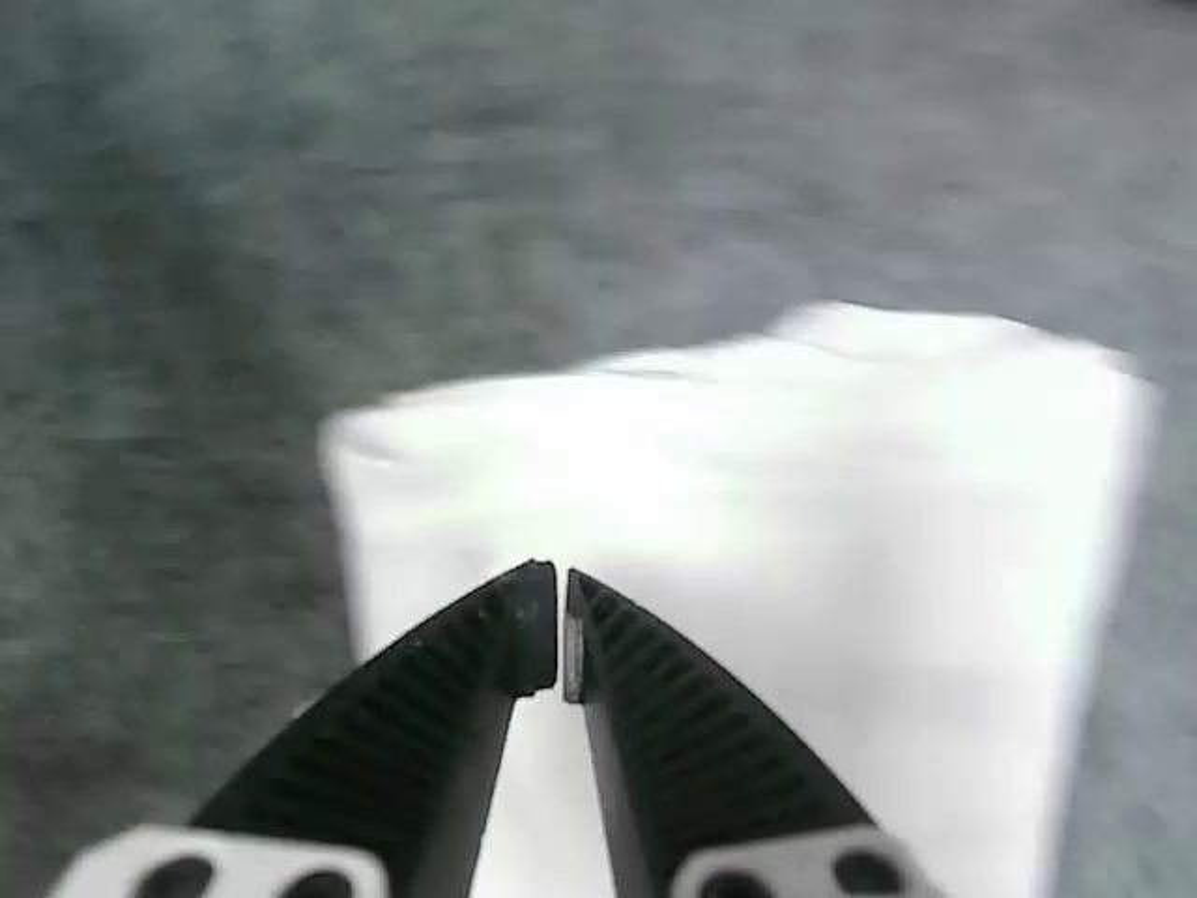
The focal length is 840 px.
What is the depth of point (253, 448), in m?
0.157
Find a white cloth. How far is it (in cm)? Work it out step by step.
Position in the image: (870, 504)
Endpoints: (327, 469), (1099, 634)
Size in pixels = √((1099 - 327)² + (634 - 469)²) = 789 px
True size ≈ 17.6 cm
Distance from the camera = focal length × true size / size in pixels = 840 × 17.6 / 789 = 18.7 cm
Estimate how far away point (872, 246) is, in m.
0.168
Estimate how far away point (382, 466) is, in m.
0.162
